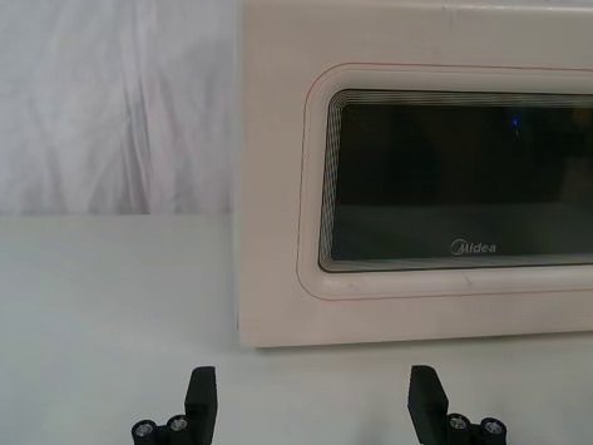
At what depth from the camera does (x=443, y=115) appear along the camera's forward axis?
12.34 inches

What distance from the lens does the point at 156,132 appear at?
651 millimetres

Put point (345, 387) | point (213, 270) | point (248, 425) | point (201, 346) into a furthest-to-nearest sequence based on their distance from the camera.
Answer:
point (213, 270)
point (201, 346)
point (345, 387)
point (248, 425)

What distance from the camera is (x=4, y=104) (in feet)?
2.010

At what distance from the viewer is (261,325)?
35.6cm

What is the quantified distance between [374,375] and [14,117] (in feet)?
1.792

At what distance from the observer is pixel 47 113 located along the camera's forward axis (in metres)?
0.623

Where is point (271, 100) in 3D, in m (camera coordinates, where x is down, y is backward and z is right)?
(-0.071, -0.287, -0.015)

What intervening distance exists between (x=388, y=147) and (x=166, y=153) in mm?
420

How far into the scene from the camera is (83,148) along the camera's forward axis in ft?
2.119

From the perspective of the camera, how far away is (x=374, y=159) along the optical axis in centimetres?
31.9

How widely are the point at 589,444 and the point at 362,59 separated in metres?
0.278

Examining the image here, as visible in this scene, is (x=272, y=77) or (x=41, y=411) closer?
(x=272, y=77)

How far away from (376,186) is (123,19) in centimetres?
43.8

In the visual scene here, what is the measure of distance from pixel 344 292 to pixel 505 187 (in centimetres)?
13.3

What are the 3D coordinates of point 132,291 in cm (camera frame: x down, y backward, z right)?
(6.5, -46.2, -15.4)

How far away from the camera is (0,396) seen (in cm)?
33.6

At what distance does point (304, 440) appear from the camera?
31.3cm

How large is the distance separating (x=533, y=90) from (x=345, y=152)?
0.408ft

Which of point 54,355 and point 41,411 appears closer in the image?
point 41,411

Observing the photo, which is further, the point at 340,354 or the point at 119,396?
the point at 340,354

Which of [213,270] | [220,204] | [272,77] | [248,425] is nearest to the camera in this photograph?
[272,77]

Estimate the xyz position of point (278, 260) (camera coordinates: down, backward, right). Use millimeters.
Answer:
(25, -334, -12)
